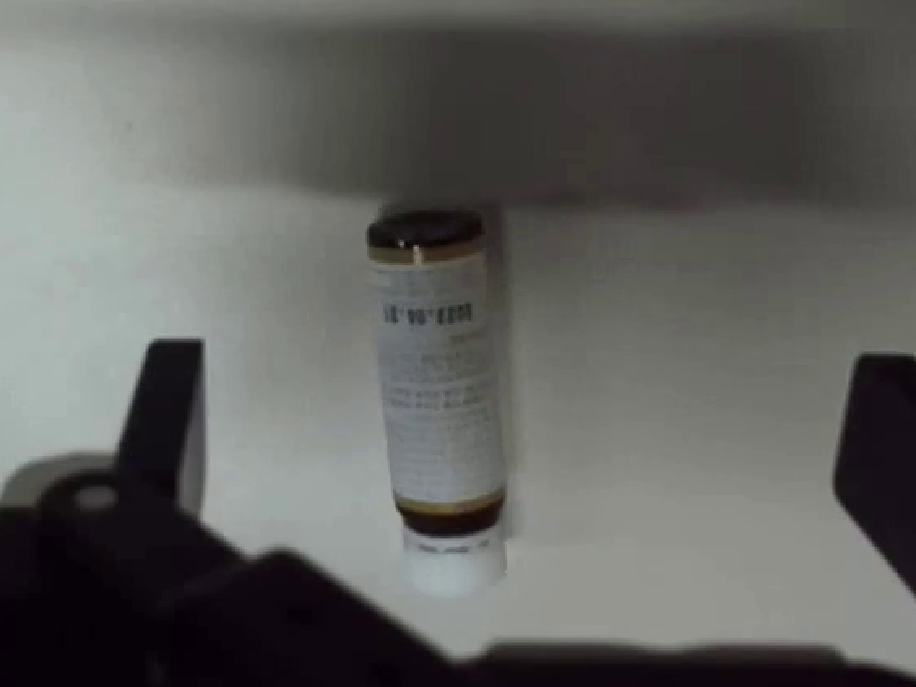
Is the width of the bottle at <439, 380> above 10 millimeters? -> yes
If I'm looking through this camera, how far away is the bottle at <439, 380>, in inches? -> 9.8 inches
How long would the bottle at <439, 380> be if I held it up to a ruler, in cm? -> 8.5 centimeters
